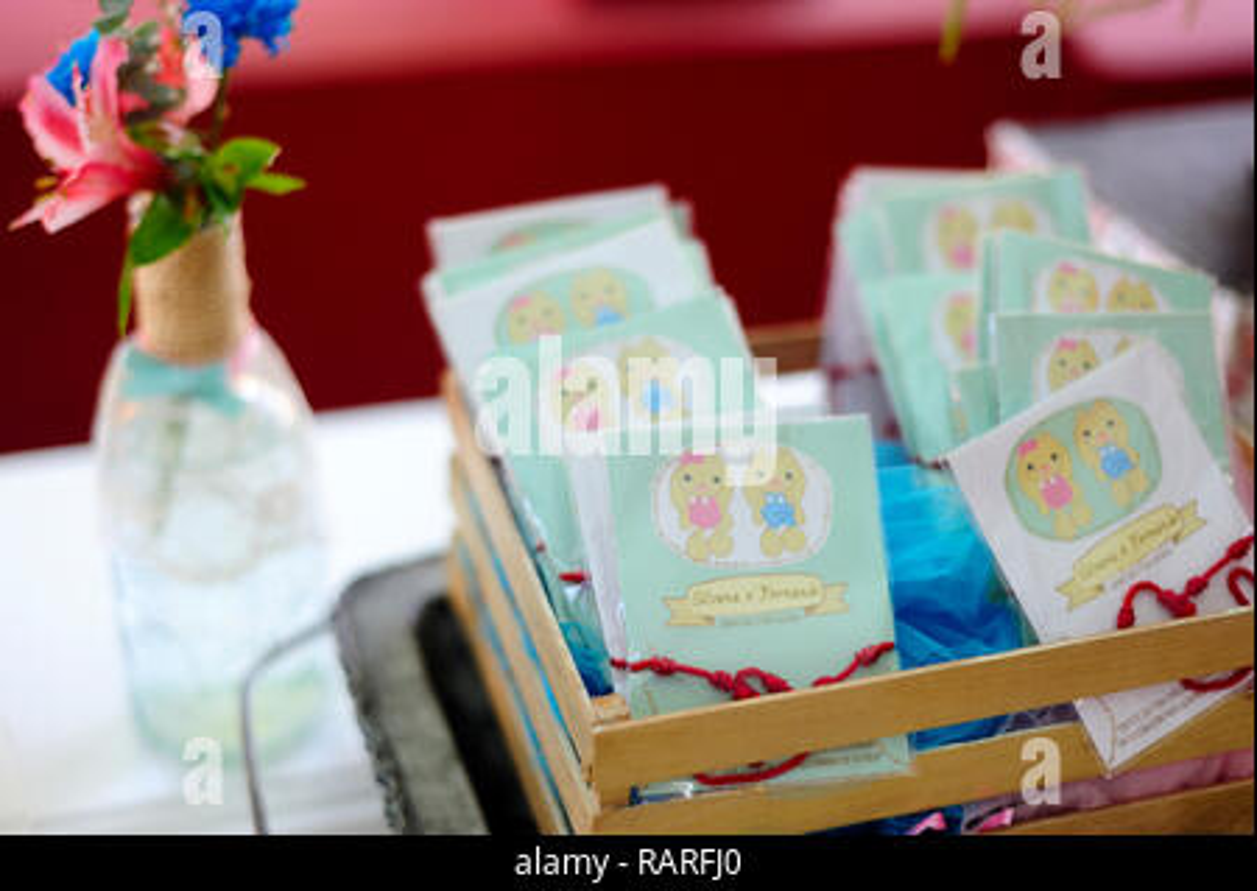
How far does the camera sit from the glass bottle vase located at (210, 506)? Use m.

Looks like 0.82 m.

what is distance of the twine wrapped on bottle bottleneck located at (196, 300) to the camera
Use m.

Depth: 0.79 m.

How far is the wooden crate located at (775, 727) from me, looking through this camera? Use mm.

The depth is 678 mm.

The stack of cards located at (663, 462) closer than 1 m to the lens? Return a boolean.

True

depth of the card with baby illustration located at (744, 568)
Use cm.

71 cm from the camera.

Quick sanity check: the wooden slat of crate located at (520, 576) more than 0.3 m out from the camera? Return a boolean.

True

